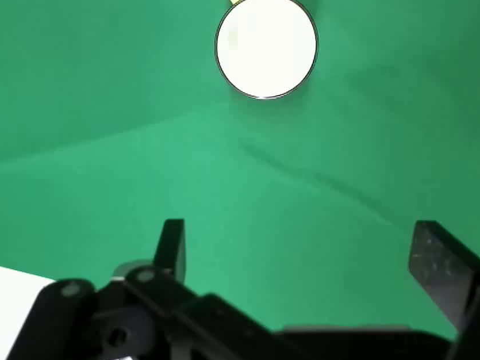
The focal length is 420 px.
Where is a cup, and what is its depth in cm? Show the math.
Location: (281, 64)
Edges: (215, 35), (317, 42)
Size in pixels = sqrt((317 - 215)^2 + (42 - 35)^2) = 102 px
Real size: about 9.4 cm
Depth = focal length * real size / size in pixels = 420 * 9.4 / 102 = 38.7 cm
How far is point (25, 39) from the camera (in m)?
0.51
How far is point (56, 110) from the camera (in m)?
0.56
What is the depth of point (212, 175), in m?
0.57
